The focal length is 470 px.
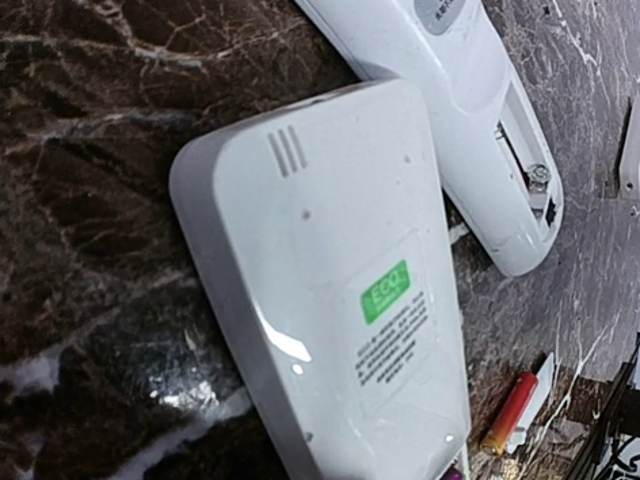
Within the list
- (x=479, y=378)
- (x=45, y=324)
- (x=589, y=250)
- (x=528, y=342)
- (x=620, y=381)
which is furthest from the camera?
(x=620, y=381)

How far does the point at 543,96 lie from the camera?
19.1 centimetres

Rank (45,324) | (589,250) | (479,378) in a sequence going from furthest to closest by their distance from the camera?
1. (589,250)
2. (479,378)
3. (45,324)

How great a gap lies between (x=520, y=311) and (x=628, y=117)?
1.100 ft

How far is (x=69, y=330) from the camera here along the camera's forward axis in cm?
6.3

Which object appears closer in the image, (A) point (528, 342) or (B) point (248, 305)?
(B) point (248, 305)

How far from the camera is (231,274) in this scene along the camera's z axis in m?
0.066

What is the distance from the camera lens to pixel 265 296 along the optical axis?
2.65 inches

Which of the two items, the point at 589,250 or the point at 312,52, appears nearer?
the point at 312,52

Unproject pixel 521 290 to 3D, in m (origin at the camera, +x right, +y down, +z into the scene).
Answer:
(0.086, 0.021, 0.185)

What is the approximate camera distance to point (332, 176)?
74mm

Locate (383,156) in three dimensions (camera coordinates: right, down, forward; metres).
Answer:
(0.011, -0.015, 0.083)

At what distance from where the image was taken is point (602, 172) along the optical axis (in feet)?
0.962

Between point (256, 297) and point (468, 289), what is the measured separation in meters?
0.101

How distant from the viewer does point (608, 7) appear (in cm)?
31.7

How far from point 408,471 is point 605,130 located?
31.0 cm

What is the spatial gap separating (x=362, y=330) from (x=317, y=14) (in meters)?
0.062

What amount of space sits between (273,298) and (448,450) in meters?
0.078

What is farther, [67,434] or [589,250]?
[589,250]

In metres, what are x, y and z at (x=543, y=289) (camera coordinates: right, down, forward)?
(0.108, 0.023, 0.207)

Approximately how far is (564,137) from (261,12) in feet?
0.641

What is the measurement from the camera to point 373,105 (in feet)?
0.266

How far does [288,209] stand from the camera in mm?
69
